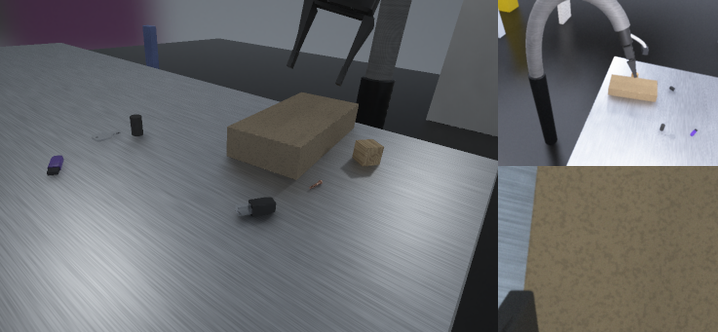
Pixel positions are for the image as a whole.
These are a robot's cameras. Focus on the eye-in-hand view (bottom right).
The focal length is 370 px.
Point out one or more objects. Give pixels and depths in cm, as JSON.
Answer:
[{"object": "box", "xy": [648, 238], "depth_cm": 17.4}]

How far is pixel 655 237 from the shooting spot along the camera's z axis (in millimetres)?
174

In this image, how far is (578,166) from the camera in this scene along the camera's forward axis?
17.0 cm

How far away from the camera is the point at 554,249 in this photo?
0.171 m

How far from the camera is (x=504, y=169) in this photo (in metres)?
0.212
